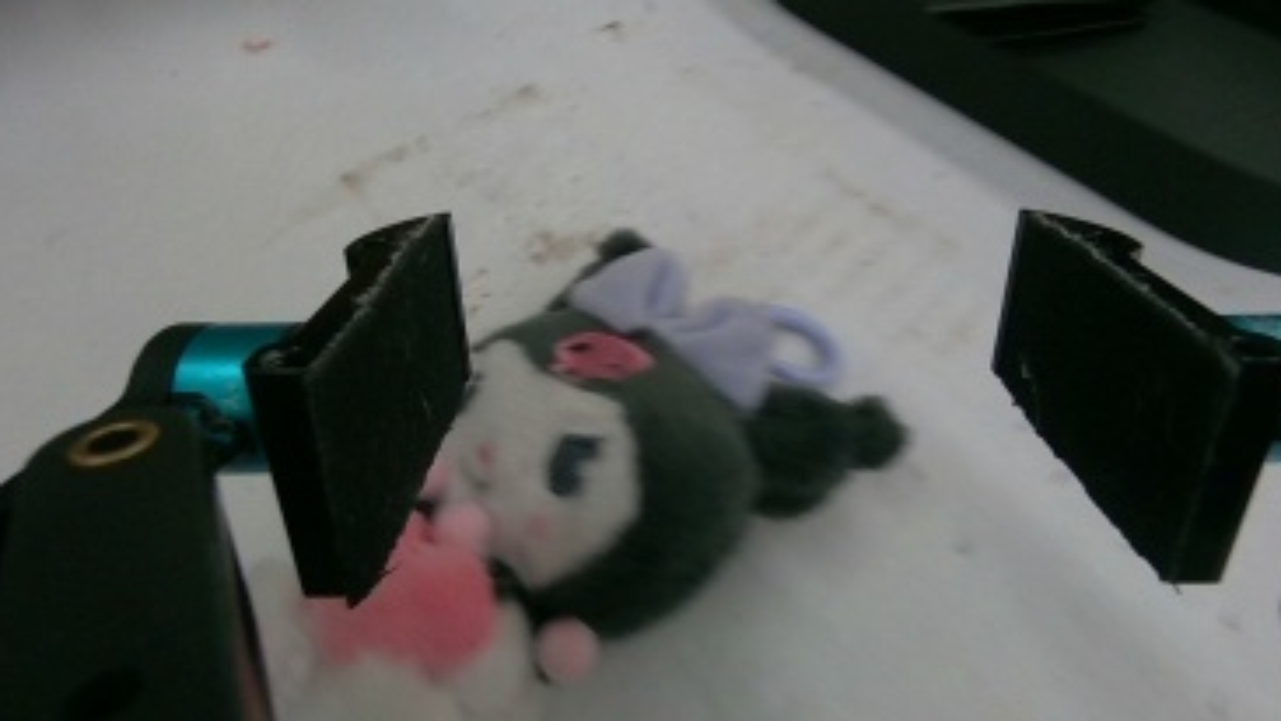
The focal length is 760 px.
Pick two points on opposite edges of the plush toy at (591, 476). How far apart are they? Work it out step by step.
True size: about 12.8 cm
Opposite edges: (373, 653), (792, 314)
Size in the image = sqrt((792 - 373)^2 + (653 - 314)^2) = 539 px
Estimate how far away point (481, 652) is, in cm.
14.1
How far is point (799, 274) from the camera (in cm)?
22.2
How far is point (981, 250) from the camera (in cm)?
22.8
